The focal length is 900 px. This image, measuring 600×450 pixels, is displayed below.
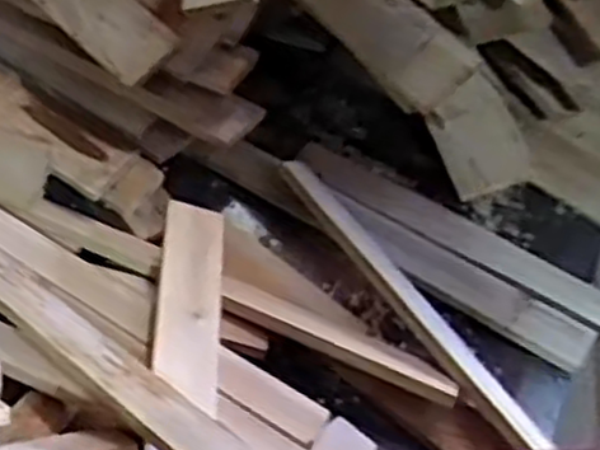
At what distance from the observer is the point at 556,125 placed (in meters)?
1.06

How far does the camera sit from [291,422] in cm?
77.0

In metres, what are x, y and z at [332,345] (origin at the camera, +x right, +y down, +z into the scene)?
(0.027, 0.111, 0.844)

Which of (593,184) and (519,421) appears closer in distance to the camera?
(519,421)

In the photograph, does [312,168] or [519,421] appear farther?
[312,168]

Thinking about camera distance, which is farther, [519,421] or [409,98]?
[409,98]

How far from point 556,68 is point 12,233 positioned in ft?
1.86

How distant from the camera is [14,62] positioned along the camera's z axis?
103.8 centimetres

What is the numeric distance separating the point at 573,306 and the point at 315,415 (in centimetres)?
30.5

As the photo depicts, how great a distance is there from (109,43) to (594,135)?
53.4 centimetres

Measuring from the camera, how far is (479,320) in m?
0.93

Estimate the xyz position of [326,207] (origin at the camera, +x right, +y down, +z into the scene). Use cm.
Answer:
(2.5, -1.8, 98.2)

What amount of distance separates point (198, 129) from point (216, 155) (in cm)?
3.6

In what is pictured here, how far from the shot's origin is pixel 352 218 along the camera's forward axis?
0.98 meters

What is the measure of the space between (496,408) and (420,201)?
0.838 ft

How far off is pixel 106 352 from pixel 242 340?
17.6cm

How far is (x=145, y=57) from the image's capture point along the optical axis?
0.94 metres

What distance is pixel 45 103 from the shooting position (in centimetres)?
97.0

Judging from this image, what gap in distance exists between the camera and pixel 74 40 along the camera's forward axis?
978 mm

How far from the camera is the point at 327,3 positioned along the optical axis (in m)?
0.95

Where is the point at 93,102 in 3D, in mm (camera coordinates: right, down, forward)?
(-234, -140, 997)
